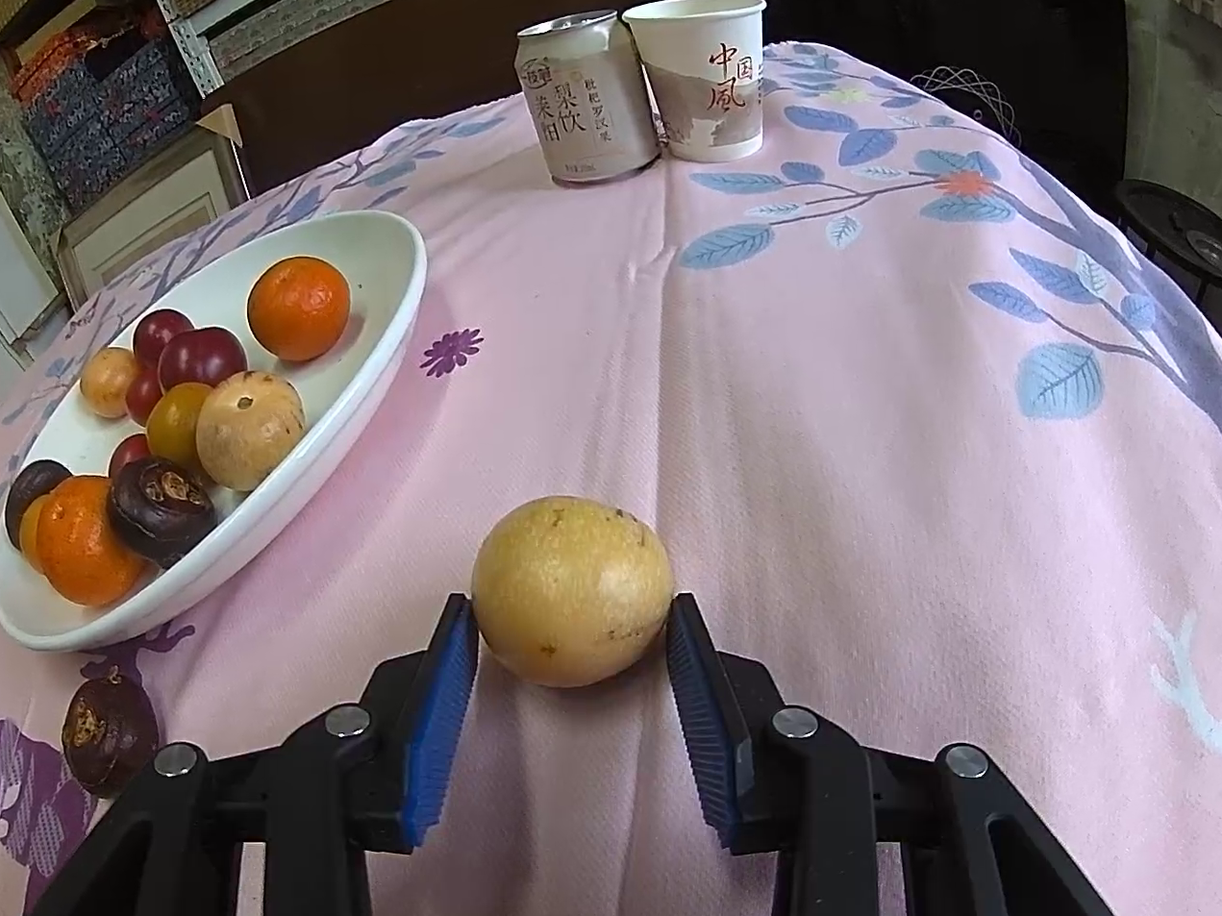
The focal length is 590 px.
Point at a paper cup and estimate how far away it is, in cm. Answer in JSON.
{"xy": [706, 76], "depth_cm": 23.3}
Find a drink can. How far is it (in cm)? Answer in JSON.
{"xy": [586, 95], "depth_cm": 25.2}
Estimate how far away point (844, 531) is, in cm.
12.4
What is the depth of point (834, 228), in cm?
19.9
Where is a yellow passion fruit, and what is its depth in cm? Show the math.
Location: (573, 590)
Opposite edges: (475, 562), (662, 624)
Apparent size = √((662 - 475)² + (624 - 562)²) = 197 px
True size ≈ 3.9 cm
Depth = focal length · true size / apparent size = 590 · 3.9 / 197 = 11.7 cm
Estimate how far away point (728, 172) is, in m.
0.26
